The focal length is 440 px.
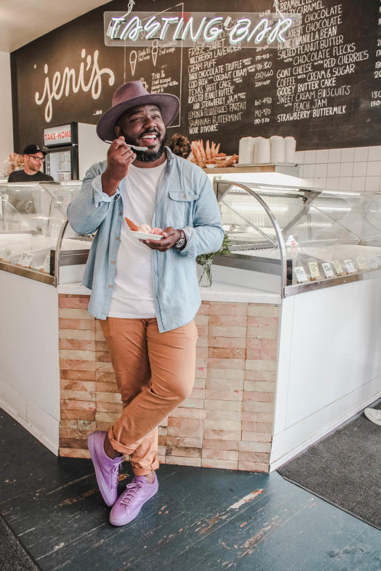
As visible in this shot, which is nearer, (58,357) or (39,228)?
(58,357)

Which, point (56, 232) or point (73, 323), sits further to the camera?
point (56, 232)

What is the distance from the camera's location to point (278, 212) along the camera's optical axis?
2922 millimetres

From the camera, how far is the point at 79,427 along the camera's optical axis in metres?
2.61

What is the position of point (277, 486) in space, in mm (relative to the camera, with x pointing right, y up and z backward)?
(475, -1098, -2385)

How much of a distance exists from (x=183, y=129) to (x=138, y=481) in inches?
177

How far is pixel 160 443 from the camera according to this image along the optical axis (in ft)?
8.41

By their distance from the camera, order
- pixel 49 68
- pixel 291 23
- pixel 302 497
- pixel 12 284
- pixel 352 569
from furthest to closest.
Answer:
pixel 49 68
pixel 291 23
pixel 12 284
pixel 302 497
pixel 352 569

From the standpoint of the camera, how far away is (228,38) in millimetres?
4914

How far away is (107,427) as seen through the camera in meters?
2.60

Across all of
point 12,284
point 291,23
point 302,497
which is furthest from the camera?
point 291,23

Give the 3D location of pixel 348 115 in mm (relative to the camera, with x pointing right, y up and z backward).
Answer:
(1479, 1599, -4094)

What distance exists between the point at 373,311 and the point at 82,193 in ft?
7.80

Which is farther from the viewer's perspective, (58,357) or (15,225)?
(15,225)

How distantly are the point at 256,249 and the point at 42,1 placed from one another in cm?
562

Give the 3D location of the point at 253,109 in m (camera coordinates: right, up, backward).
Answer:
(0.71, 1.96, -4.86)

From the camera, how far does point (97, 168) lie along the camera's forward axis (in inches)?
80.1

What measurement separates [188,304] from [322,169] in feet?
9.52

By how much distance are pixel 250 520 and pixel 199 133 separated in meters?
4.46

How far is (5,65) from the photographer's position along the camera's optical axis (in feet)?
27.4

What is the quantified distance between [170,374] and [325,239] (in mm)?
1743

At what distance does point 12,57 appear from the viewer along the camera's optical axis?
834 cm

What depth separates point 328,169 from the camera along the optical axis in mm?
4277
